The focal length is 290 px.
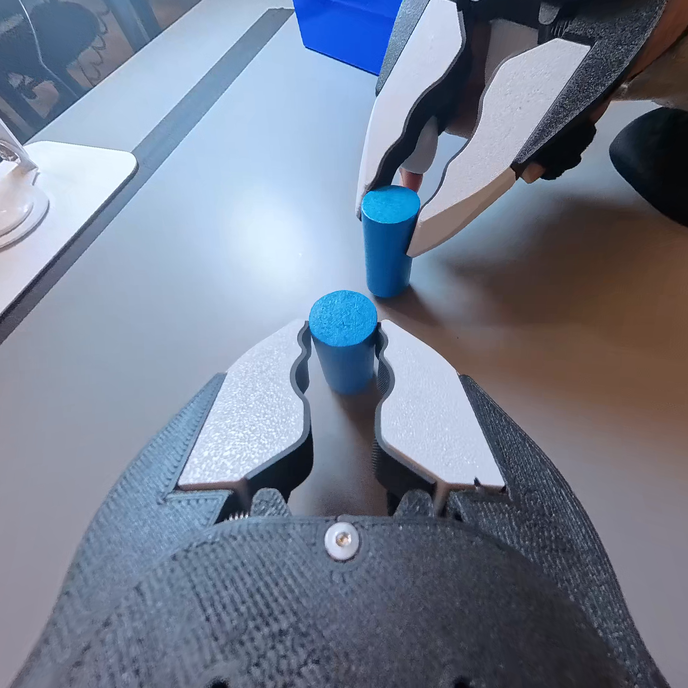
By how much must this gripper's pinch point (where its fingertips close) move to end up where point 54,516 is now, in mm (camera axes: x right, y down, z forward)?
(-159, 104, 15)

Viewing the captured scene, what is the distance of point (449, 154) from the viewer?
258mm

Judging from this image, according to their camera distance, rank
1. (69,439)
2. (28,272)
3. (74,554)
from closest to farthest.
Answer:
1. (74,554)
2. (69,439)
3. (28,272)

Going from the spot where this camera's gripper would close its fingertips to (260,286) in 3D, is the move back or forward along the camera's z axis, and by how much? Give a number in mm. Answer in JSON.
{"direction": "forward", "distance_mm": 70}

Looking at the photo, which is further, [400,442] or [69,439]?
[69,439]

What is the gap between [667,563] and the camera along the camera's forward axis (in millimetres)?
127

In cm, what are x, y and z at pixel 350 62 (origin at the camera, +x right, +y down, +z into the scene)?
(0.8, -32.6, 33.5)

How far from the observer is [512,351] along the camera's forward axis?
17.5cm

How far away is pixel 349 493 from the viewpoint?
0.151 m

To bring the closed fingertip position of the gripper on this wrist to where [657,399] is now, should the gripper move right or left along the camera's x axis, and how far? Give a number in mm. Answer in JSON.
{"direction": "right", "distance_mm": 169}

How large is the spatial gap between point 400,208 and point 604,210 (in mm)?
182

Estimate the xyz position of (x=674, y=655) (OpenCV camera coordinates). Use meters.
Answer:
(0.132, 0.124, 0.115)

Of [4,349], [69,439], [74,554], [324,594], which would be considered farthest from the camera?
[4,349]

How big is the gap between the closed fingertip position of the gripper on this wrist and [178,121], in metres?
0.352

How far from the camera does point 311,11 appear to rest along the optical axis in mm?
324

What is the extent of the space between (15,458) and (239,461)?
0.210m

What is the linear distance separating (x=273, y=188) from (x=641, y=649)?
30.5 centimetres

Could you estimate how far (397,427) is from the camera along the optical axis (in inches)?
2.98

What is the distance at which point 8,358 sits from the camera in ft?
0.679

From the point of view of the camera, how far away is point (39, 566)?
0.491 ft

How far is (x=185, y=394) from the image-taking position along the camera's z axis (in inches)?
7.22

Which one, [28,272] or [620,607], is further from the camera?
[28,272]

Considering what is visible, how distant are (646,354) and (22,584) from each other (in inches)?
14.08

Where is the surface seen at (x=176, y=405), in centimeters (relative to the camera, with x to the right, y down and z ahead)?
(-10.5, 3.8, 18.0)

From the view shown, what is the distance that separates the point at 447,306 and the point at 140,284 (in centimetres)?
23.2

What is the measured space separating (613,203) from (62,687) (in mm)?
331

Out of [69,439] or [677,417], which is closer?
[677,417]
